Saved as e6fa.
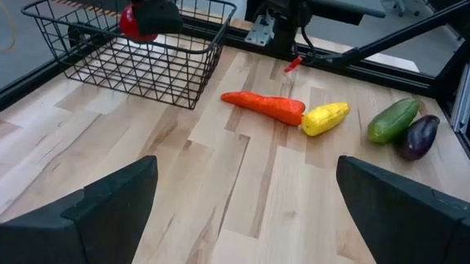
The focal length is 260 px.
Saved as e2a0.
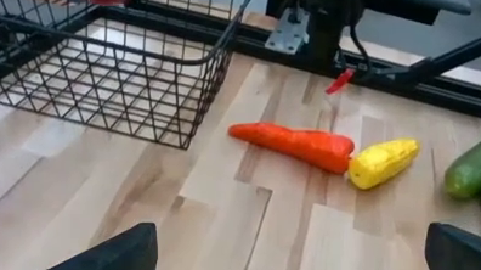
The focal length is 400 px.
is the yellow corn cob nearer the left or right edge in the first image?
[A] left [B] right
B
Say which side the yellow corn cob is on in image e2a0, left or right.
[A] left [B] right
B
